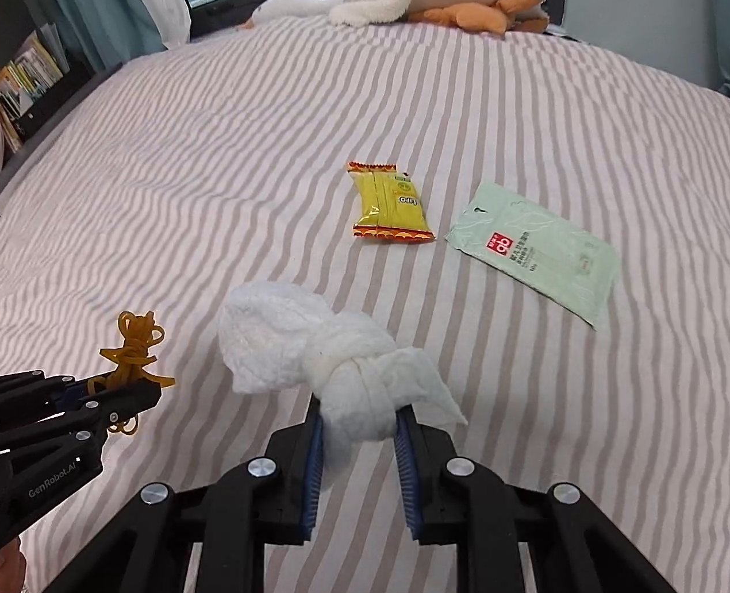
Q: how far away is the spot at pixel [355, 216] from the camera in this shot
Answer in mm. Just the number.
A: 309
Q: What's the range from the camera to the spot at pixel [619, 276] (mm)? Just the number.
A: 251
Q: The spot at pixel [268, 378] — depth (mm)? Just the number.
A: 121
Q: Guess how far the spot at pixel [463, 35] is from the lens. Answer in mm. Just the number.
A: 481
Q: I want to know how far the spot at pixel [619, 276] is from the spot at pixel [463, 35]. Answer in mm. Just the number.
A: 500
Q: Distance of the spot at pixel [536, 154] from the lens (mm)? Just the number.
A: 331
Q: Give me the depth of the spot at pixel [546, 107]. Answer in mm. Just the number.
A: 364
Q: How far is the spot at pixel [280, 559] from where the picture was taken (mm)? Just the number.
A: 176
